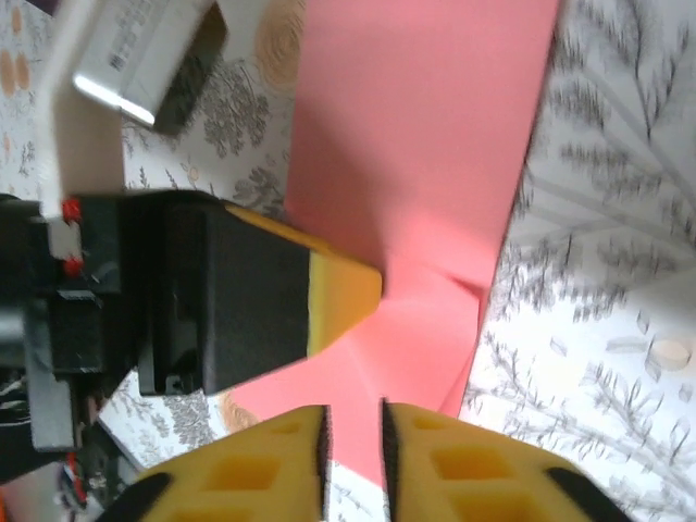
From where this photo was taken, how far away is the paper located at 435,163?
Answer: It's about 0.146 m away.
Farther one, the spot at pixel 327,393 or the spot at pixel 411,113?
Answer: The spot at pixel 327,393 is further away.
distance from camera to the spot at pixel 317,164?
Answer: Close to 0.177 m.
How far is the spot at pixel 187,257 from where the picture was taken?
Answer: Maybe 0.130 m.
Determine the distance from the paper located at 435,163 to the spot at pixel 534,186.
Answer: Approximately 0.034 m.
